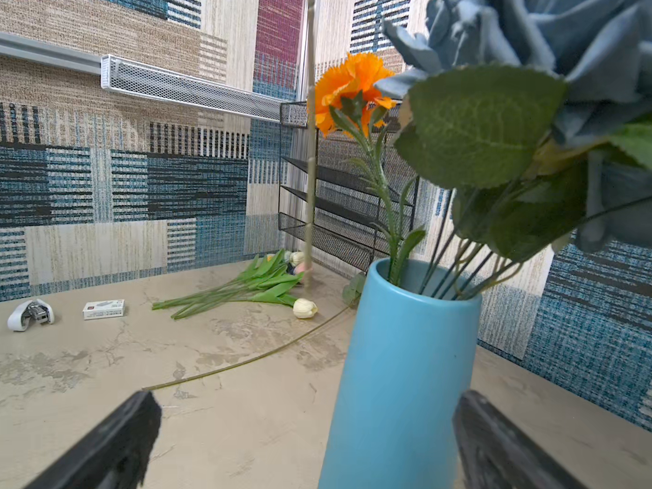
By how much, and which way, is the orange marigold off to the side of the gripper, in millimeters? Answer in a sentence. Laterally, the orange marigold lies away from the gripper tips by 37 mm right.
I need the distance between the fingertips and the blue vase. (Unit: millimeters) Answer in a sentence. The Euclidean distance from the gripper fingertips to the blue vase is 145 mm.
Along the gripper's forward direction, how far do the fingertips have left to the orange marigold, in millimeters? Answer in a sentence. The along-axis distance from the fingertips to the orange marigold works out to 209 mm.
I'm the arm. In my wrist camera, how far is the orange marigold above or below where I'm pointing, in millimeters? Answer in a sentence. The vertical component of the orange marigold's offset from the gripper axis, in the wrist image, is 78 mm up.
